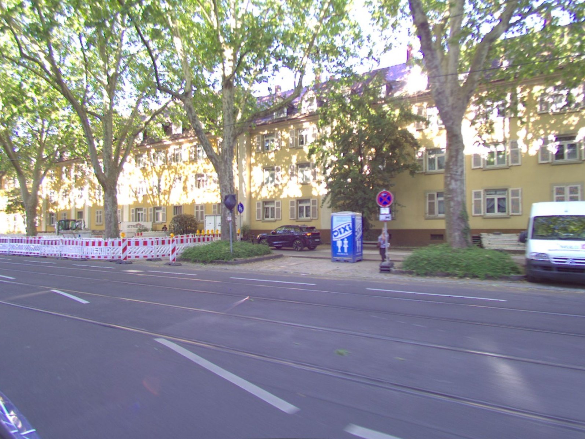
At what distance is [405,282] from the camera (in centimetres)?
1045

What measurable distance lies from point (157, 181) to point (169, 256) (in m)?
24.0

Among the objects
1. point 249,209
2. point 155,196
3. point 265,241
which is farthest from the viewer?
point 155,196

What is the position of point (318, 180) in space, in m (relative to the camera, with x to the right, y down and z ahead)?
(2.07, -3.00, 29.03)

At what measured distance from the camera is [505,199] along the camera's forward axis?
75.0 ft

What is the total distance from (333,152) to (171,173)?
64.1ft

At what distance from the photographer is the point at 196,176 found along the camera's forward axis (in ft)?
116

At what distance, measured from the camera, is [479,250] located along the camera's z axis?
40.3 ft

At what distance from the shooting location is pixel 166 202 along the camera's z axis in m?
37.2

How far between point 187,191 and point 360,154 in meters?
19.0

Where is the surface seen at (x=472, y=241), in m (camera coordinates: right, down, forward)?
(6.38, 0.76, 13.05)

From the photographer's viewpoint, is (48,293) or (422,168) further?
(422,168)

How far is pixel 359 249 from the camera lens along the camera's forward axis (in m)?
17.0

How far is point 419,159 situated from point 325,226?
836 cm

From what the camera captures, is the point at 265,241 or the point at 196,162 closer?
the point at 265,241

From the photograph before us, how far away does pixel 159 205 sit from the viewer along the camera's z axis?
37800 millimetres

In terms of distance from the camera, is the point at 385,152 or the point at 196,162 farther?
the point at 196,162

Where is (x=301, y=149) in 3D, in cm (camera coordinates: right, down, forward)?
(71, -556, 2986)

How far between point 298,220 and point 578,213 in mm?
20668

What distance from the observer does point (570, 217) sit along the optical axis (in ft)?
34.8

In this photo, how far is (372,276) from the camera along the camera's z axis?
12142 mm

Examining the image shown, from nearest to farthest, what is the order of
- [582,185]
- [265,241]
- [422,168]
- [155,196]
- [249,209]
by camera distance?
1. [265,241]
2. [582,185]
3. [422,168]
4. [249,209]
5. [155,196]

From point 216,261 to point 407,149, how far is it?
52.4 ft
